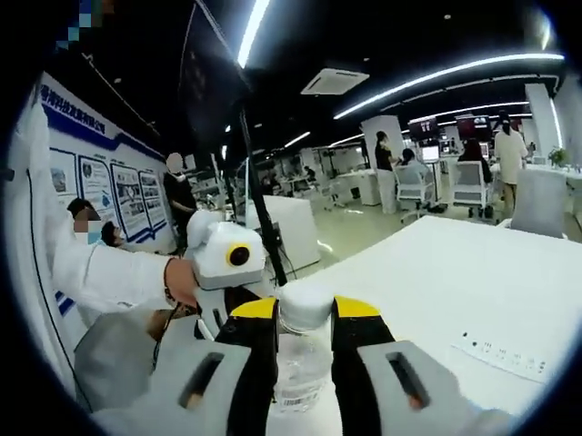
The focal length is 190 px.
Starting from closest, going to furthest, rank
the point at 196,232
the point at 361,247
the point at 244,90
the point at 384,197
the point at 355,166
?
1. the point at 196,232
2. the point at 244,90
3. the point at 361,247
4. the point at 384,197
5. the point at 355,166

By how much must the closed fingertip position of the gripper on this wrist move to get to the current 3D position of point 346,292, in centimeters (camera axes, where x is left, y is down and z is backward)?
(-11.0, 15.8, -34.4)

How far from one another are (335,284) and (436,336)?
325 millimetres

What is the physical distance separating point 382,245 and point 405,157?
2594 mm

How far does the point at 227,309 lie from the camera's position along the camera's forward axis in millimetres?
164

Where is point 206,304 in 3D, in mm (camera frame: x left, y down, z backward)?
(91, 90, -154)

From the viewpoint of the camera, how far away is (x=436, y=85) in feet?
10.111

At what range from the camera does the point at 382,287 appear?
17.63 inches

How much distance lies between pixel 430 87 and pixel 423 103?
2.404ft

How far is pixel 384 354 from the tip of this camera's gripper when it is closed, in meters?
0.082

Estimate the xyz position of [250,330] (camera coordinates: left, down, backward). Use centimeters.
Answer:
(2.2, 5.1, -6.9)

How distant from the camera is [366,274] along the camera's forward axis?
1.728 ft

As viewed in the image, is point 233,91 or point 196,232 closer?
point 196,232

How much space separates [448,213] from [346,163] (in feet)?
11.106

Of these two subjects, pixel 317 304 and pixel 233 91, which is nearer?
pixel 317 304

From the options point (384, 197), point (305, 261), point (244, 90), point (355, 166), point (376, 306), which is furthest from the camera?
point (355, 166)

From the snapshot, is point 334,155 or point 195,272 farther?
point 334,155

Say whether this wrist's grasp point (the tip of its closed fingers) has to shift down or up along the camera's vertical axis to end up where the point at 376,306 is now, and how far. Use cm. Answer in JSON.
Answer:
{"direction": "down", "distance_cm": 16.6}

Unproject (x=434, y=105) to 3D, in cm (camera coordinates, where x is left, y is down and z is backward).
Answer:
(-365.6, -293.1, -373.2)

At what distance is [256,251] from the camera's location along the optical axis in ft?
0.612

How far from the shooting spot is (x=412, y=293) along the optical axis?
38.2cm

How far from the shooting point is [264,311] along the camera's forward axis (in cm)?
8.9

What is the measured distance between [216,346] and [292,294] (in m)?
0.057

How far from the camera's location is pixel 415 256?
0.537 m

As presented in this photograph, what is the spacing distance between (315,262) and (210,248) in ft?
7.114

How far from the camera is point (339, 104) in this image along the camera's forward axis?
4216 mm

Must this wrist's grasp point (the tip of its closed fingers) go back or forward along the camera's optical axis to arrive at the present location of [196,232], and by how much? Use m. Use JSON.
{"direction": "forward", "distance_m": 0.044}
